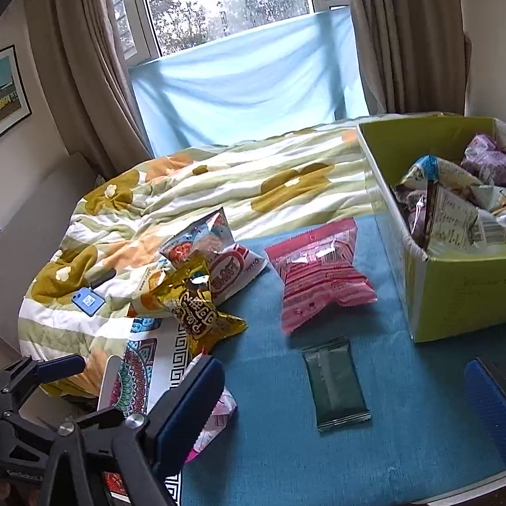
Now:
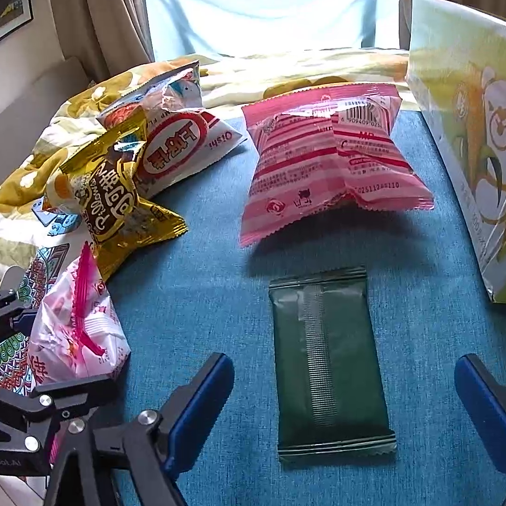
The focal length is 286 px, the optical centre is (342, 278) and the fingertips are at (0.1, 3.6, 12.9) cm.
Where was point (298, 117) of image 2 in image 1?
[301, 264]
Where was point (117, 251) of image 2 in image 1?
[209, 343]
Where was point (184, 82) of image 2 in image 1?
[218, 226]
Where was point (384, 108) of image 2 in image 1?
[345, 244]
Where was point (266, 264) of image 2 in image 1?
[298, 341]
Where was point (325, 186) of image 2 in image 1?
[321, 298]
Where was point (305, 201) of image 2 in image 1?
[313, 307]
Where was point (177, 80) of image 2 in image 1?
[213, 226]
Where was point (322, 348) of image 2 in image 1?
[331, 377]
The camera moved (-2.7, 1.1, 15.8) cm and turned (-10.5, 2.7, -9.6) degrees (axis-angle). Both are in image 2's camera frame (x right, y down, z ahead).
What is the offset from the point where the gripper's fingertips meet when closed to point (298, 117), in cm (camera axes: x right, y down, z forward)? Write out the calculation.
Same point in image 1: (301, 264)
Lens distortion: too large to triangulate
Depth by eye ≈ 15.1 cm
Right of the camera ≈ -2.6 cm
Down from the camera ≈ -9.7 cm
Offset = (right, down, depth) - fingertips = (-2.6, -9.7, 15.1) - (0.1, 3.6, 12.9) = (-2.7, -13.3, 2.2) cm
Would the fingertips close on that exact spot? no
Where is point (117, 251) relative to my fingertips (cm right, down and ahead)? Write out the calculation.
Same point in image 1: (209, 343)
Lens distortion: too large to triangulate
Depth by eye ≈ 15.2 cm
Right of the camera ≈ -15.6 cm
Down from the camera ≈ -1.8 cm
Offset = (right, down, depth) - fingertips = (-15.6, -1.8, 15.2) - (0.1, 3.6, 12.9) = (-15.7, -5.4, 2.3) cm
Would the fingertips close on that exact spot? no
